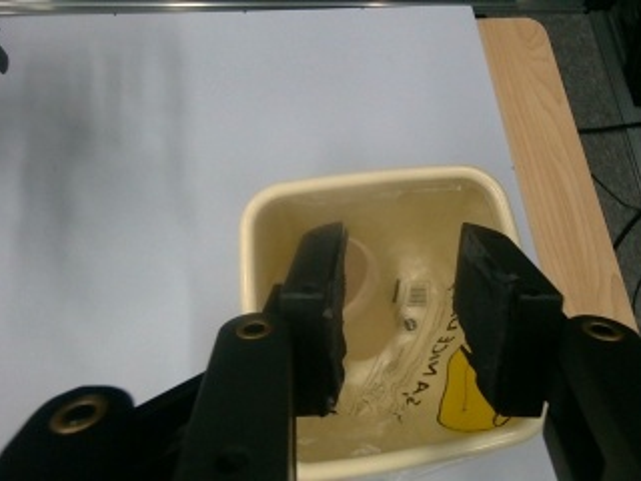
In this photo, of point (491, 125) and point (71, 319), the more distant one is point (491, 125).
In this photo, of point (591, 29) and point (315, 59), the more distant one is point (591, 29).
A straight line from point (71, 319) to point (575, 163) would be 50.4 cm long.
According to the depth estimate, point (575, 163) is 44.4 cm from the camera.
